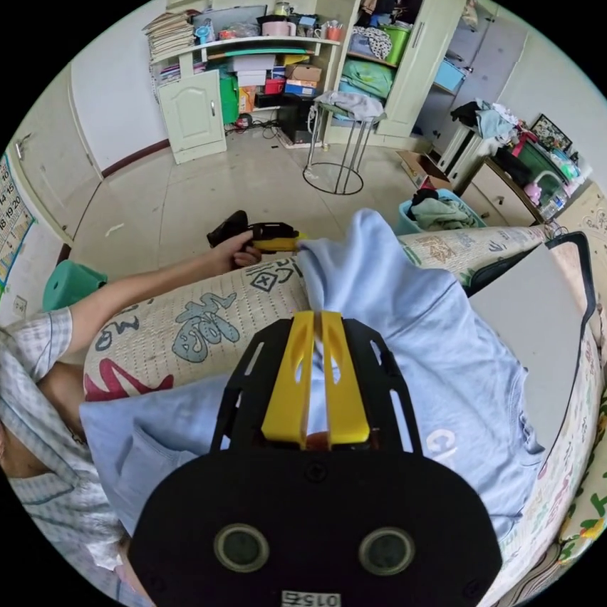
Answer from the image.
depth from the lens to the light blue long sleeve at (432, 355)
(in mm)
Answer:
217 mm
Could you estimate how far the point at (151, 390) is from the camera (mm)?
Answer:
178 mm
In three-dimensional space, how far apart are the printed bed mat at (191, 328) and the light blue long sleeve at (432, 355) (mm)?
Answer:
305 mm
